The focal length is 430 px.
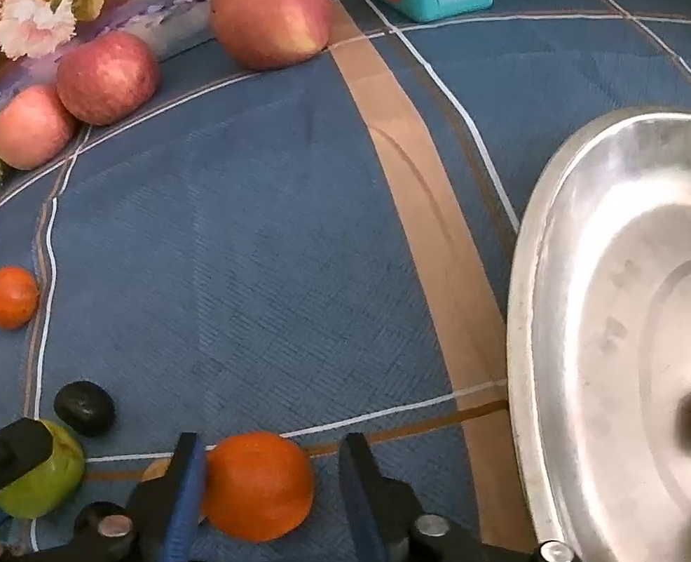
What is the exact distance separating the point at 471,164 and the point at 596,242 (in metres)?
0.06

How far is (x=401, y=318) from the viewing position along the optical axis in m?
0.15

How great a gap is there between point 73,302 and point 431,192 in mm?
183

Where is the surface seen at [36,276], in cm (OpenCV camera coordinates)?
(-18.3, -0.8, 20.9)

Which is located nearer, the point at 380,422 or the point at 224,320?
the point at 380,422

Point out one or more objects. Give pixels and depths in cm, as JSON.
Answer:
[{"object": "blue tablecloth", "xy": [257, 246], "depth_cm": 18.0}, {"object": "orange", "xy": [261, 486], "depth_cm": 10.5}, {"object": "large silver tray", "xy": [586, 288], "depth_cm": 14.4}]

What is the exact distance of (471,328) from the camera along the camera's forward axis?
14.7 cm

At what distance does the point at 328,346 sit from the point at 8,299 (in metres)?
0.18

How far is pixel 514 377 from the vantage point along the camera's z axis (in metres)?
0.11

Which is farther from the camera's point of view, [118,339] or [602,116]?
[118,339]

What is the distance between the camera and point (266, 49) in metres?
0.23

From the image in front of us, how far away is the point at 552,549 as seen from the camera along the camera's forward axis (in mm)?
67

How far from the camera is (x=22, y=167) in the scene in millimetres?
263

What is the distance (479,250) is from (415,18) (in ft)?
0.62

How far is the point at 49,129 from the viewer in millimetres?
252

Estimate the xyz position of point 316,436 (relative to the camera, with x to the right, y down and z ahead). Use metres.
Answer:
(-0.009, 0.053, 0.140)

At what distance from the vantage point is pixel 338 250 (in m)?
0.17
